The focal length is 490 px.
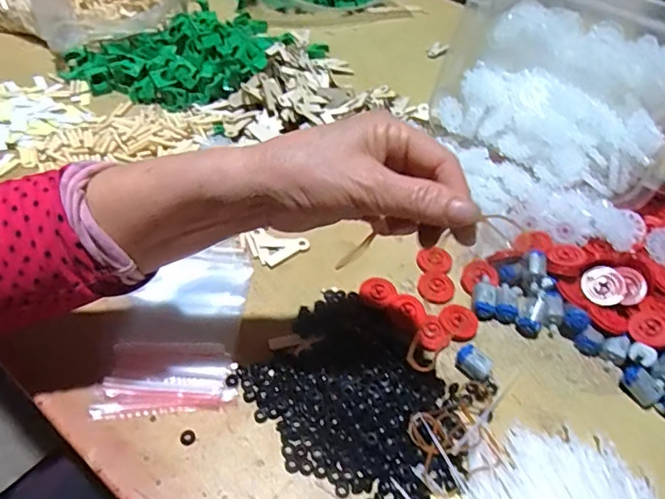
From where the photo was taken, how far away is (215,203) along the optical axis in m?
0.263

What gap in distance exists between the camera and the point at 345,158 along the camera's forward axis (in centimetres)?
25.4

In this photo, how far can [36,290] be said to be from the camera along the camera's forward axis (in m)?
0.281

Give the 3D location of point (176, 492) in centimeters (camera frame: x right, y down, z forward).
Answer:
(-10.0, 15.6, 31.5)

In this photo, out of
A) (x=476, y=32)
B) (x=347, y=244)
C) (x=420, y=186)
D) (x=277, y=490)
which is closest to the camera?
(x=420, y=186)

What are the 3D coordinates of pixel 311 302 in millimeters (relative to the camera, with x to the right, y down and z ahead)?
(-18, 45, 416)

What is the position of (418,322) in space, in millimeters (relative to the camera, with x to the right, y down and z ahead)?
(70, 60, 405)

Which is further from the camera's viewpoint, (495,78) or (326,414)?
(495,78)

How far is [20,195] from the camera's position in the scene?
271mm

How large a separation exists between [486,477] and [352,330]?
0.456 feet

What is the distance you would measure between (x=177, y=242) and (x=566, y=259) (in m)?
0.329

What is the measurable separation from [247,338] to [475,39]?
0.383 m

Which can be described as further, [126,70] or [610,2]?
[126,70]

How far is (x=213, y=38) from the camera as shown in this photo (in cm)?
59.1

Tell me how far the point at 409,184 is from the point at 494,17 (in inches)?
13.91

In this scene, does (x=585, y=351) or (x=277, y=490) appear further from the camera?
(x=585, y=351)

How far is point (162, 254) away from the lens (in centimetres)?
28.9

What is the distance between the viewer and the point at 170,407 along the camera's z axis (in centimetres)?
35.0

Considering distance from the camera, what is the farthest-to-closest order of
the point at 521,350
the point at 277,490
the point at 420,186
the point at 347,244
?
the point at 347,244, the point at 521,350, the point at 277,490, the point at 420,186

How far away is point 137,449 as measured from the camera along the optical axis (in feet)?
1.078

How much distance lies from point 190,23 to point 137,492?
0.523 m

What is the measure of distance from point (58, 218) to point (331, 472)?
230 mm

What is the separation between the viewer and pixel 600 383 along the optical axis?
0.392 meters
